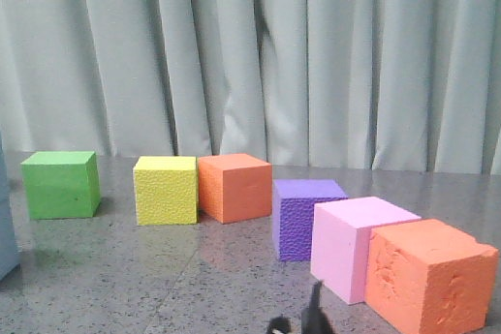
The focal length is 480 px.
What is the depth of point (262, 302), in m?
0.356
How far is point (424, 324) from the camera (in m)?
0.304
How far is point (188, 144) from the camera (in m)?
0.780
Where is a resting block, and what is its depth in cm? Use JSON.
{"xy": [236, 179], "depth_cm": 50.3}
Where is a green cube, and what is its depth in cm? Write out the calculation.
Pixel: (62, 183)
Edges: (60, 151), (62, 217)
Apparent size = √((62 - 60)² + (217 - 151)²) = 66 px
Real size ≈ 7.4 cm
Distance from the camera = focal length × real size / apparent size = 480 × 7.4 / 66 = 53.8 cm
